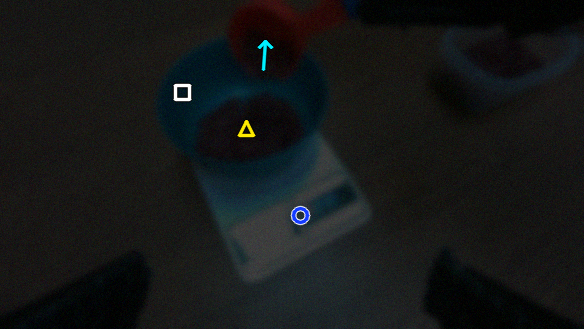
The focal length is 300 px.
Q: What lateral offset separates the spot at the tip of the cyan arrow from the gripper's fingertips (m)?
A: My estimate is 0.02 m left.
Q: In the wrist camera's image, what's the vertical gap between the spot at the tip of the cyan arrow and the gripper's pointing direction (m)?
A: Approximately 0.06 m up.
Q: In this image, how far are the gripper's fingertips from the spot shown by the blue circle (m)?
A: I estimate 0.22 m.
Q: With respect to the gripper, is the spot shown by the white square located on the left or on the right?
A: It's left for the spot shown by the white square.
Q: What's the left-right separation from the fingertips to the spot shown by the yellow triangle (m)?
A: Roughly 0.05 m left.
